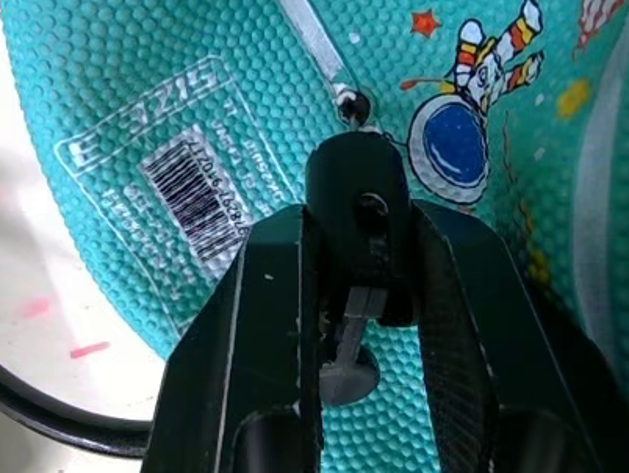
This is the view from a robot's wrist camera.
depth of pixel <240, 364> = 65 millimeters
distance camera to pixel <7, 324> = 175 millimeters
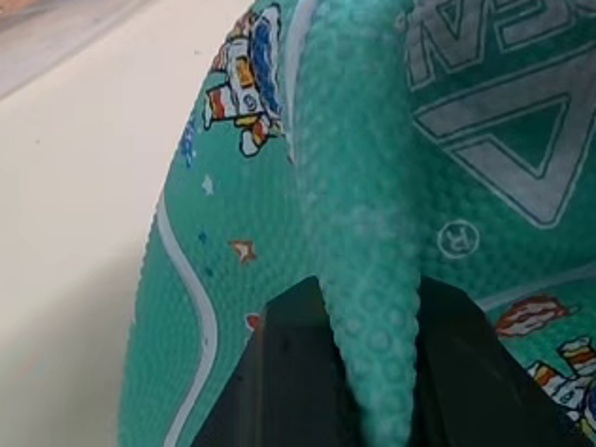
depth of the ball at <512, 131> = 104 millimeters
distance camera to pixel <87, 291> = 260 millimeters
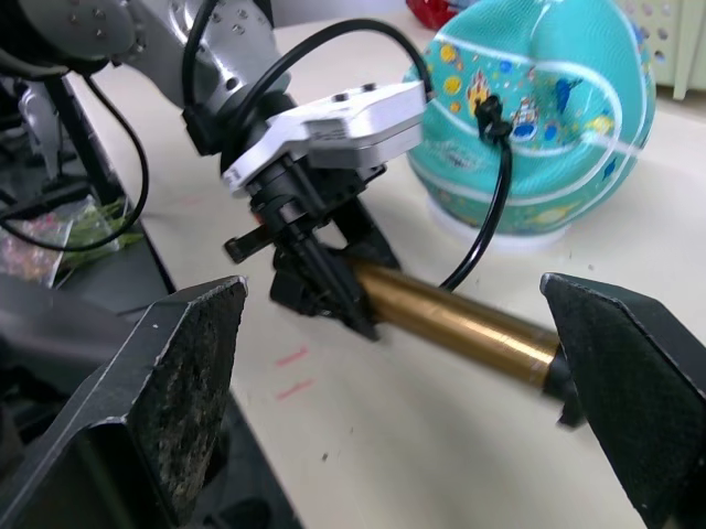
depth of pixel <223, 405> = 85 millimeters
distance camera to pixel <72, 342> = 403 millimeters
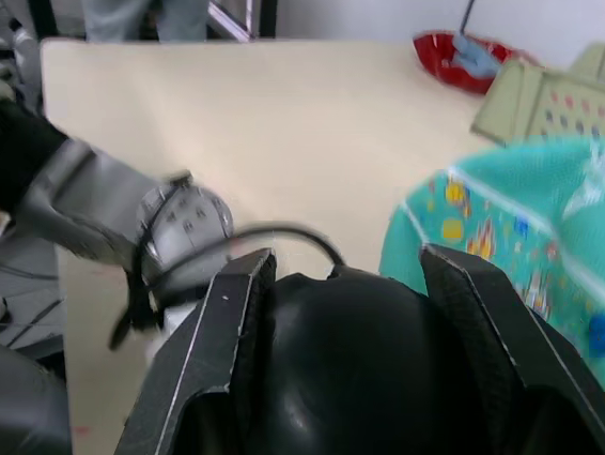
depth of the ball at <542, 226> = 211 millimeters
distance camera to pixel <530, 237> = 214 millimeters
